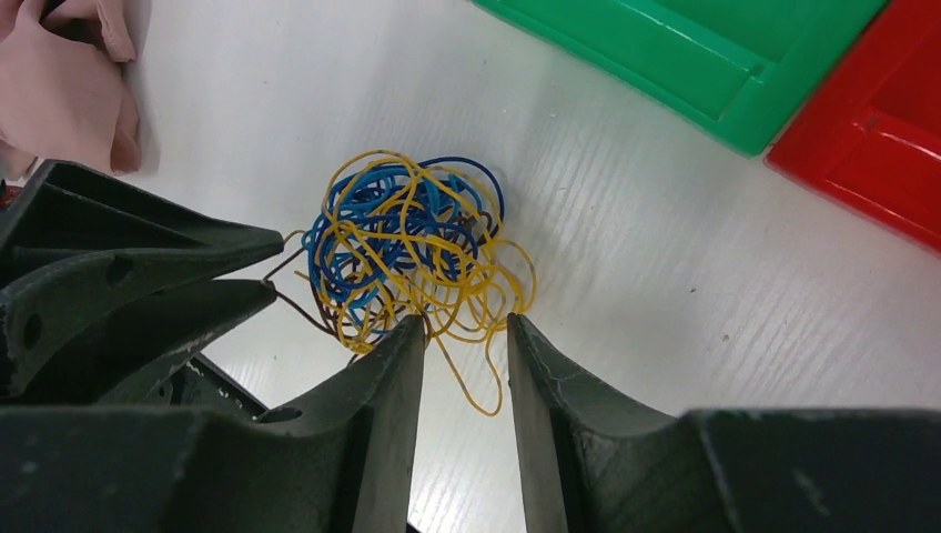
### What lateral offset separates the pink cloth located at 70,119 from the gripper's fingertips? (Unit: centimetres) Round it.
That's 24 centimetres to the left.

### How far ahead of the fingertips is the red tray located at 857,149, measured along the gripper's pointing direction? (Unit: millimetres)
20 millimetres or so.

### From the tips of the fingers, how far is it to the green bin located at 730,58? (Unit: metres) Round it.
It's 0.11 metres.

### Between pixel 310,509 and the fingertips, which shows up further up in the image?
In the image, the fingertips appear further up.

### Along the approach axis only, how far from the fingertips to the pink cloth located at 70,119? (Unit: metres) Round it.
Estimated 0.18 metres.

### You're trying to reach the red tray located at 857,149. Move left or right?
My answer: right.

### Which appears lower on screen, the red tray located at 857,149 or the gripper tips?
The gripper tips are lower in the camera image.

